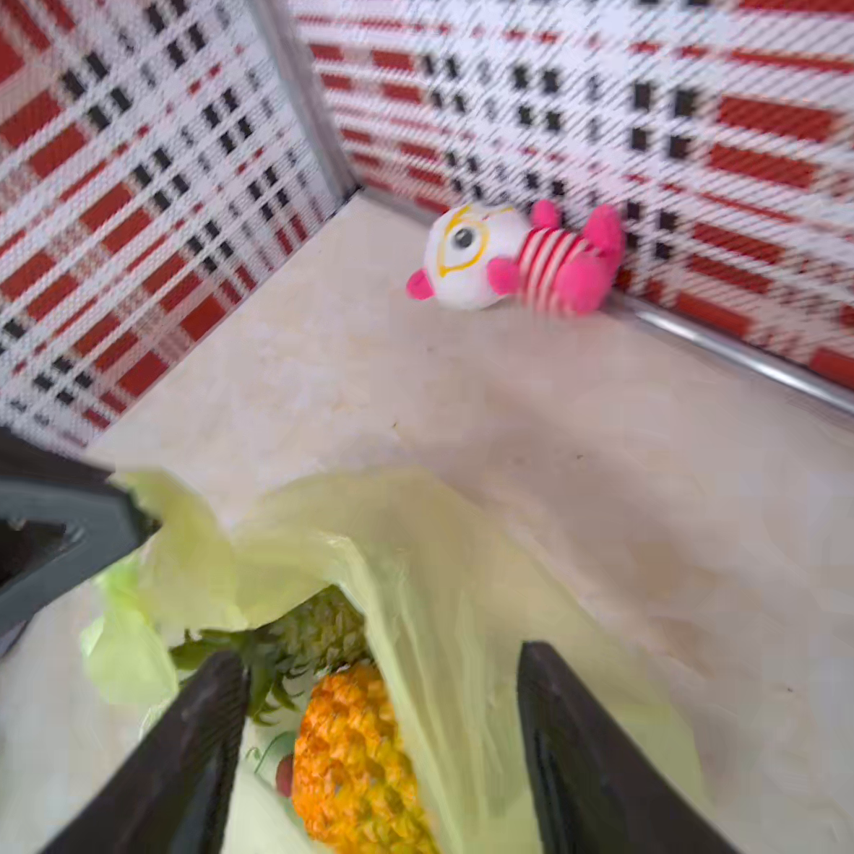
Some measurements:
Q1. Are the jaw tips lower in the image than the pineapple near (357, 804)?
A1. no

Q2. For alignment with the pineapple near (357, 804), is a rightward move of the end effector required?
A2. no

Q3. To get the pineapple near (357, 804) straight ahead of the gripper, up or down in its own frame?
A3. down

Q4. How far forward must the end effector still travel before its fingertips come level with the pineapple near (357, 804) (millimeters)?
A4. approximately 87 millimeters

